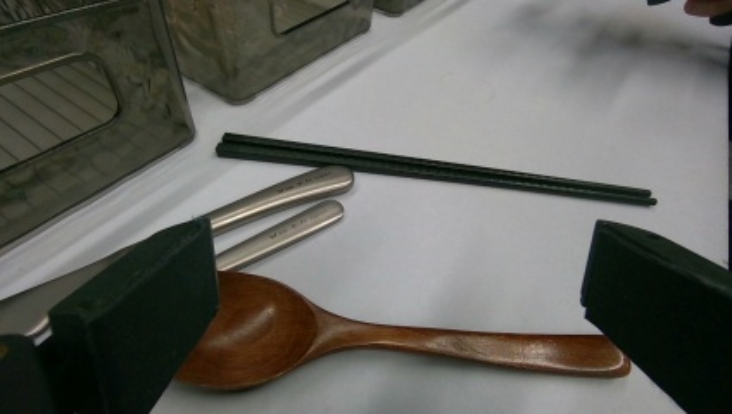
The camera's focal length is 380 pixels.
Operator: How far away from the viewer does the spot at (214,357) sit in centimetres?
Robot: 12.3 cm
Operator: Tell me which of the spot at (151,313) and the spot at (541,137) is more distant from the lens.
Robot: the spot at (541,137)
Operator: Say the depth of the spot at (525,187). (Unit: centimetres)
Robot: 20.5 cm
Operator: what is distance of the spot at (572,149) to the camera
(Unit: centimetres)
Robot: 23.5 cm
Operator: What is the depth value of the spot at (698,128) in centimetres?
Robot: 26.3 cm
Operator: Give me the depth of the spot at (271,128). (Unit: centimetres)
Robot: 22.0 cm
